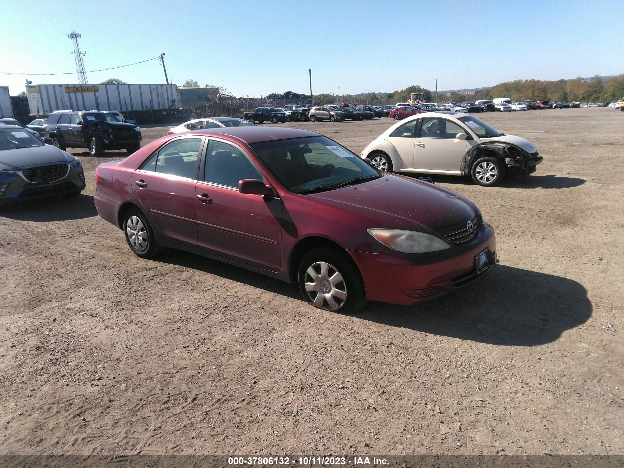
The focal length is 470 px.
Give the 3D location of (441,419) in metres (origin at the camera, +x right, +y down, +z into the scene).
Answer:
(0.78, 1.12, 2.82)

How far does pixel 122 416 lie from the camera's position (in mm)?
2947

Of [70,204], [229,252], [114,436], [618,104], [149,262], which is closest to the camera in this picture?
[114,436]

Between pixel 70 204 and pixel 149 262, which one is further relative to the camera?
pixel 70 204

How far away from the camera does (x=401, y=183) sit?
16.2 ft

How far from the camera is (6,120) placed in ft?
63.5

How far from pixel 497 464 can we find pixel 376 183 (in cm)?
294

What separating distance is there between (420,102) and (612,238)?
67.1 m

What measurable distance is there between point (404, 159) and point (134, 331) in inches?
317

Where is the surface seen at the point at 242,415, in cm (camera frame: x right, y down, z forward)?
(-44, 114, 292)

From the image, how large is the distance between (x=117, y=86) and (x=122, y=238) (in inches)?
2456

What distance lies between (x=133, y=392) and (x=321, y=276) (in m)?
1.78

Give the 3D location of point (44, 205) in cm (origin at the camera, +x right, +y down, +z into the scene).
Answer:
(-545, -58, 950)

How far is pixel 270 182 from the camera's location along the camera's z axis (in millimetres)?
4508

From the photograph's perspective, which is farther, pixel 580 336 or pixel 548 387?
pixel 580 336

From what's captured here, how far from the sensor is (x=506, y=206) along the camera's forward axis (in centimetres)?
816

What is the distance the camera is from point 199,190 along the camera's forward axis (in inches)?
196

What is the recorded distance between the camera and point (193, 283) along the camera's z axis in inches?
201

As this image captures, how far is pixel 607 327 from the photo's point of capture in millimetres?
3854

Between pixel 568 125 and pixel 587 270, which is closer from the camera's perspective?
pixel 587 270

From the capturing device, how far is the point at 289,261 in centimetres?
434

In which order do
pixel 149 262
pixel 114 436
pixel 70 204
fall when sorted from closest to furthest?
pixel 114 436
pixel 149 262
pixel 70 204

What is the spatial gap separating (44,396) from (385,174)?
390cm
